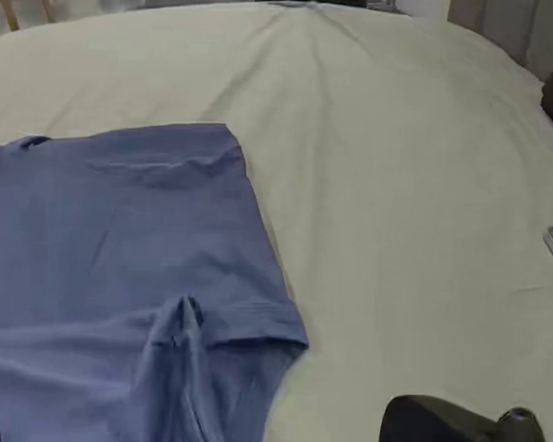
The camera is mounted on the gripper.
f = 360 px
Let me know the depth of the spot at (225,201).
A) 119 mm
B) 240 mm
B

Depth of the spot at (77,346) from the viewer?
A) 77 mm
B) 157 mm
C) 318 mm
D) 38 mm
B

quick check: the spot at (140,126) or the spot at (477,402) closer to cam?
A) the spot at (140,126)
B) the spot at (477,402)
B

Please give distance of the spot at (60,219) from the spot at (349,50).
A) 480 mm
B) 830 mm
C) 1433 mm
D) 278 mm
A

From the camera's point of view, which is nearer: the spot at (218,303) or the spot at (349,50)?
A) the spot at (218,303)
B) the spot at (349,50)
A

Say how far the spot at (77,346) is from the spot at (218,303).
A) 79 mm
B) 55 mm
A

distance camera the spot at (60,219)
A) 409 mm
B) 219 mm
B

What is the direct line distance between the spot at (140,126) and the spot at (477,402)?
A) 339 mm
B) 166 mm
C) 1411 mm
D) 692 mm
A

